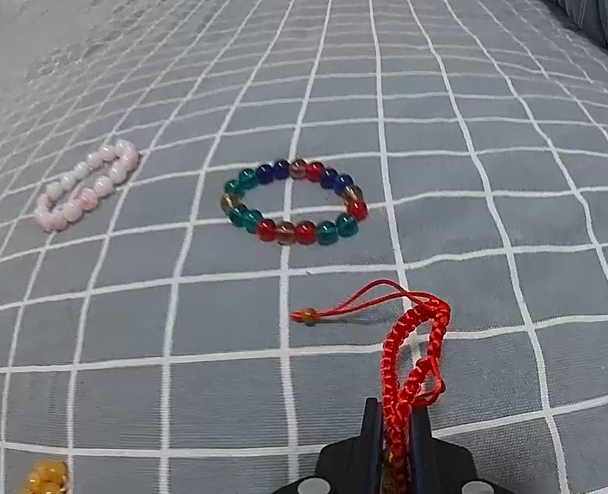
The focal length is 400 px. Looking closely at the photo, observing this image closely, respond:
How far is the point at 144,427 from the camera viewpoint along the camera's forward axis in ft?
0.447

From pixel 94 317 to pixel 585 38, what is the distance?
0.584 m

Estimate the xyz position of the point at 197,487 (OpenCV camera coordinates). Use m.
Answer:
(-0.042, 0.081, 0.120)

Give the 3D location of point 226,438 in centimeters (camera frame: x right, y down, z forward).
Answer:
(-3.0, 6.6, 13.0)

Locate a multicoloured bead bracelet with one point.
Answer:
[295,202]

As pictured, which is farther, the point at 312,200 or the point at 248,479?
the point at 312,200

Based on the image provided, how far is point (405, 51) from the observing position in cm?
31.7

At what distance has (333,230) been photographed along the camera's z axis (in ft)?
0.587

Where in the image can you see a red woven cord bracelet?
[412, 359]

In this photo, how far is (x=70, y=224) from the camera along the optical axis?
0.701 feet

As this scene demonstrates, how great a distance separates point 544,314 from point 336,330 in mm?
85

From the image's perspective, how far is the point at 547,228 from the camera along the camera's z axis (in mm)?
164

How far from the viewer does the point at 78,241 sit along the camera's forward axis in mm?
203

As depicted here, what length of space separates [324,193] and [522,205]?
0.320 feet

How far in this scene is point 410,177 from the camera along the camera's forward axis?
198 millimetres

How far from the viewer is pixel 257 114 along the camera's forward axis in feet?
0.849

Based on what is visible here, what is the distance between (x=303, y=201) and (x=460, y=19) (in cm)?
34.9

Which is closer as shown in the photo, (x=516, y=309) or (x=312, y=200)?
(x=516, y=309)

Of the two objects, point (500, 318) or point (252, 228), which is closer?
point (500, 318)
